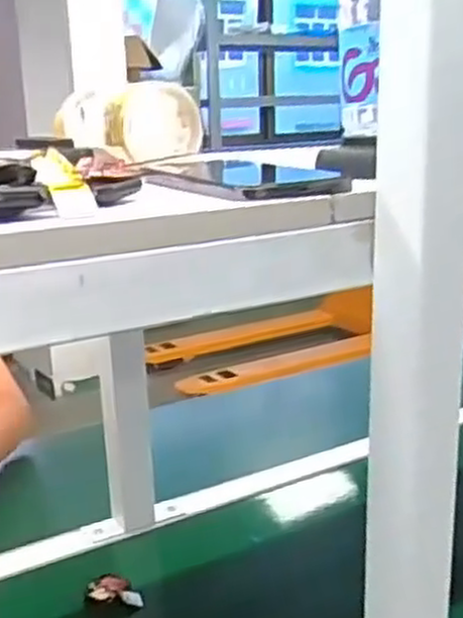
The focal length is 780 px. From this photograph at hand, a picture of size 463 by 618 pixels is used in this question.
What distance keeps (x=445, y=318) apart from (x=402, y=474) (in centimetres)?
9.9

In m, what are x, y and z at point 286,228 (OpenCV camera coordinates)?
(0.030, -0.043, 0.427)

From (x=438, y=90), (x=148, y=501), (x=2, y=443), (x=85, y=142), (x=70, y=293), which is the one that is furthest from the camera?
(x=2, y=443)

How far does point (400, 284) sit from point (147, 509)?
1.721 ft

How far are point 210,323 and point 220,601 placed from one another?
6.535 feet

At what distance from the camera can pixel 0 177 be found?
1.286ft

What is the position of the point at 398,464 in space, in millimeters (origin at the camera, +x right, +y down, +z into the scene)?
(102, 94, 473)

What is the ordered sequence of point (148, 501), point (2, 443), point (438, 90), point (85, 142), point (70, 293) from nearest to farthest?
point (70, 293) < point (438, 90) < point (85, 142) < point (148, 501) < point (2, 443)

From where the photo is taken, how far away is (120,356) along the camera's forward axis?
0.827 metres

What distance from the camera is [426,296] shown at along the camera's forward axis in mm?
439

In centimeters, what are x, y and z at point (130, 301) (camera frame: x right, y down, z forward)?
(-4.9, -0.3, 38.4)

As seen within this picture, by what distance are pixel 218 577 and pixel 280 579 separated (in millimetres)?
76

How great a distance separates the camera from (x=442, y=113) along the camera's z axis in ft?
1.361

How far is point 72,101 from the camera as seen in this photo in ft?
2.155

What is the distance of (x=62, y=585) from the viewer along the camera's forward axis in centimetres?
89.1

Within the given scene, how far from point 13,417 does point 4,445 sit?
0.042 metres

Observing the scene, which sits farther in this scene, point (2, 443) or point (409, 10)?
point (2, 443)

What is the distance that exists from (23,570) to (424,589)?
0.500 m

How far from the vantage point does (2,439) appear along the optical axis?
3.359 feet

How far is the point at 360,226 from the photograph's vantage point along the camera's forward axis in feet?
1.489

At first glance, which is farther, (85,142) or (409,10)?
(85,142)

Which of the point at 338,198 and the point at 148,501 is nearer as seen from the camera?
the point at 338,198

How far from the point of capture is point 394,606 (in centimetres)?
49.9
